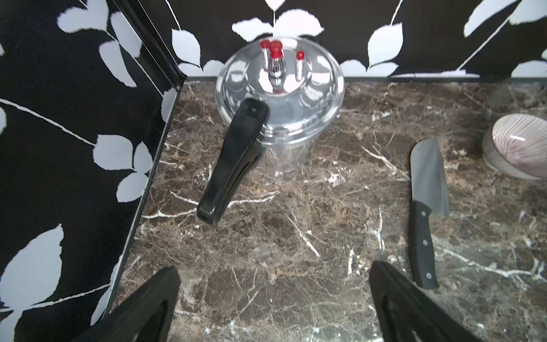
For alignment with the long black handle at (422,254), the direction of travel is right.
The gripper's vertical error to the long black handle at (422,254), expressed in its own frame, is 17.5 centimetres down.
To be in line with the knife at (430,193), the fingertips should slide 30.6 centimetres right.
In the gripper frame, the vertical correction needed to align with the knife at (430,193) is 11.9 centimetres down.
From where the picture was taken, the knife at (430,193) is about 36.6 centimetres away.
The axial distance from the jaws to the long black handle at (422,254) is 15.8 centimetres.
